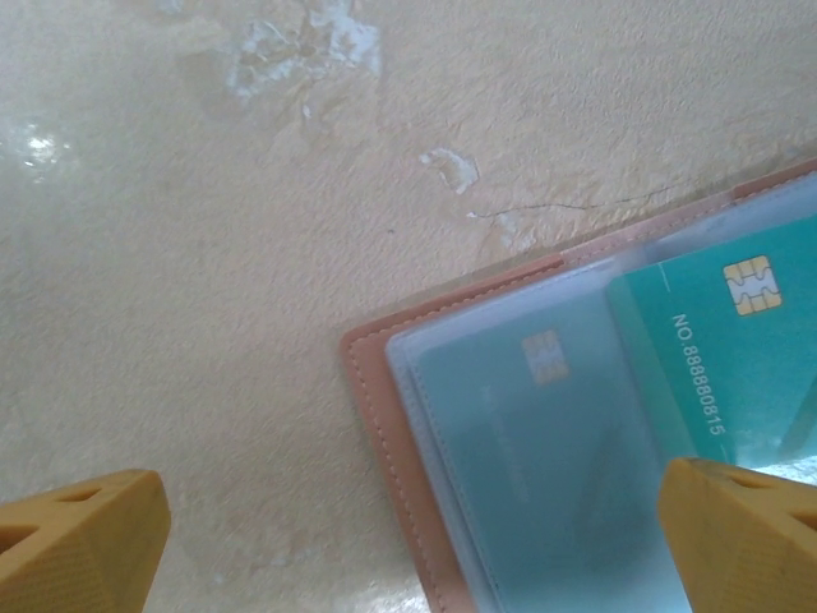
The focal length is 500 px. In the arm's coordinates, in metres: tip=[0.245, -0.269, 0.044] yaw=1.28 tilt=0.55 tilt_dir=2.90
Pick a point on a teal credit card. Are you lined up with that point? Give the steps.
Teal credit card: at (719, 319)
Going straight down, the gripper lands at: (410, 454)
Error right in the image ≈ 0.066 m
Error up in the image ≈ 0.032 m
Image right, in the arm's axes = (cos(yaw), sin(yaw)) = (cos(1.28), sin(1.28)) = (0.287, 0.958)
Image up, in the arm's axes = (-sin(yaw), cos(yaw)) = (-0.958, 0.287)
Move = error right × image right + error up × image up = 0.066 × (0.287, 0.958) + 0.032 × (-0.958, 0.287) = (-0.012, 0.072) m
New position = tip + move = (0.245, -0.269) + (-0.012, 0.072) = (0.233, -0.197) m
Length of the move = √((-0.012)² + 0.072²) = 0.073 m
Lined up (within 0.02 m)? 0.073 ≥ 0.02, so no
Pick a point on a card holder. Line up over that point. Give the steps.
Card holder: at (401, 358)
Going straight down, the gripper lands at: (410, 454)
Error right in the image ≈ -0.003 m
Error up in the image ≈ 0.024 m
Image right, in the arm's axes = (cos(yaw), sin(yaw)) = (cos(1.28), sin(1.28)) = (0.287, 0.958)
Image up, in the arm's axes = (-sin(yaw), cos(yaw)) = (-0.958, 0.287)
Move = error right × image right + error up × image up = -0.003 × (0.287, 0.958) + 0.024 × (-0.958, 0.287) = (-0.024, 0.004) m
New position = tip + move = (0.245, -0.269) + (-0.024, 0.004) = (0.221, -0.265) m
Length of the move = √((-0.024)² + 0.004²) = 0.024 m
Lined up already (within 0.02 m)? 0.024 ≥ 0.02, so no
